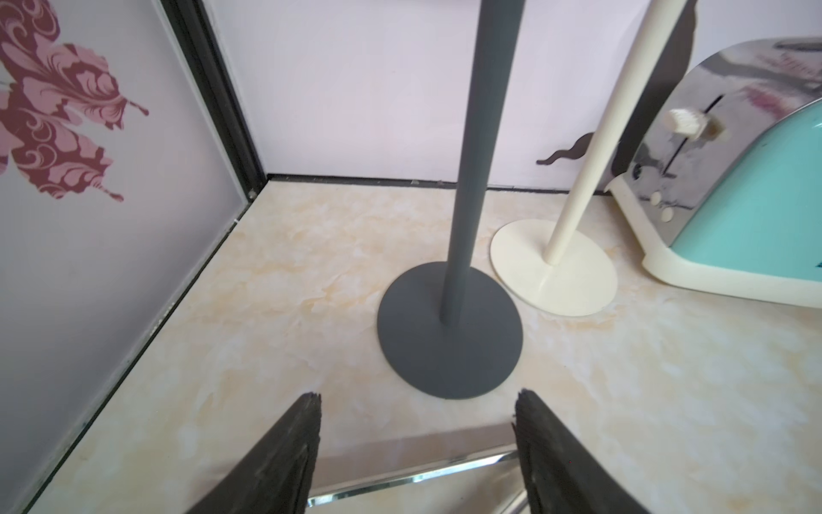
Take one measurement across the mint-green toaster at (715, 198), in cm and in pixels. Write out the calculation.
Physical size ≈ 22.8 cm
Edges: (715, 54), (715, 292)
Apparent size = 292 − 54 = 238 px
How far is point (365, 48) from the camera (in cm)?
35.6
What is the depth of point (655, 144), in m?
0.342
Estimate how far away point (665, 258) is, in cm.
29.6
